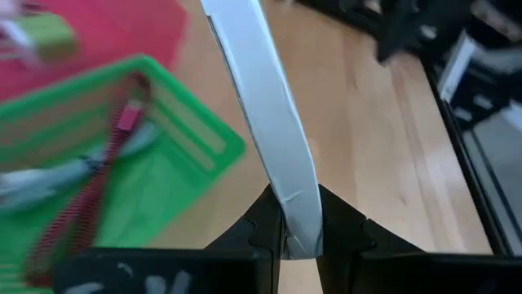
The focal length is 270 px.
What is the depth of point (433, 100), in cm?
46.2
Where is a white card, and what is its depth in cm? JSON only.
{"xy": [265, 113], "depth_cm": 7.2}
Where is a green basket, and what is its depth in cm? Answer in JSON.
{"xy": [175, 163], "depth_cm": 22.6}
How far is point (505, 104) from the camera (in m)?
0.58
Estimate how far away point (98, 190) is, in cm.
18.4
